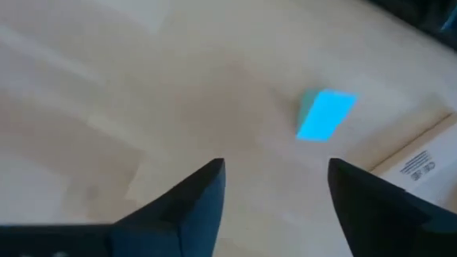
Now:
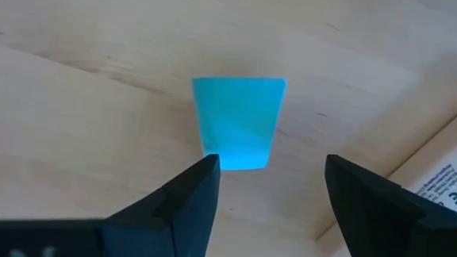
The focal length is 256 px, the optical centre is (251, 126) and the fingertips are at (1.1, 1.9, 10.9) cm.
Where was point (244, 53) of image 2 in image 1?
[330, 79]
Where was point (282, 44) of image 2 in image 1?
[349, 77]
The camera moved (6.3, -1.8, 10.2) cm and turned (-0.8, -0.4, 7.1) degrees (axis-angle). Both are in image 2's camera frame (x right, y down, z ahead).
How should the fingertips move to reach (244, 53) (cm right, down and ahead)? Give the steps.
Same point in image 1: (330, 79)
Lens distortion: small
Without the rotation = (330, 79) rotated by (0.8, 0.4, -7.1) degrees = (326, 66)
Shift in x = 326 - 244 = 82 px
Pixels from centre = 326 - 251 = 75 px
Depth = (focal length * move right - pixels from centre * move ahead) / shift = (256 * 6.3 - 75 * 10.2) / 82 = (1612.8 - 765) / 82 = 847.8 / 82 = 10.3 cm
Right of the camera = (x - centre x) * depth / focal length = (244 - 251) * 10.3 / 256 = -0.3 cm
Down from the camera = (y - centre y) * depth / focal length = (53 - 126) * 10.3 / 256 = -2.9 cm
Offset = (right, down, depth) - fingertips = (-0.3, -2.9, 10.3) - (1.1, 1.9, 10.9) = (-1.4, -4.8, -0.6) cm
Between the fingers? no
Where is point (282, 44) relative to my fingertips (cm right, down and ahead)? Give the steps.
Same point in image 1: (349, 77)
Lens distortion: small
Without the rotation = (349, 77) rotated by (0.8, 0.4, -7.1) degrees = (344, 61)
Shift in x = 344 - 282 = 62 px
Pixels from centre = 344 - 251 = 93 px
Depth = (focal length * move right - pixels from centre * move ahead) / shift = (256 * 6.3 - 93 * 10.2) / 62 = (1612.8 - 948.6) / 62 = 664.2 / 62 = 10.7 cm
Right of the camera = (x - centre x) * depth / focal length = (282 - 251) * 10.7 / 256 = 1.3 cm
Down from the camera = (y - centre y) * depth / focal length = (44 - 126) * 10.7 / 256 = -3.4 cm
Offset = (right, down, depth) - fingertips = (1.3, -3.4, 10.7) - (1.1, 1.9, 10.9) = (0.2, -5.3, -0.2) cm
Between the fingers? no
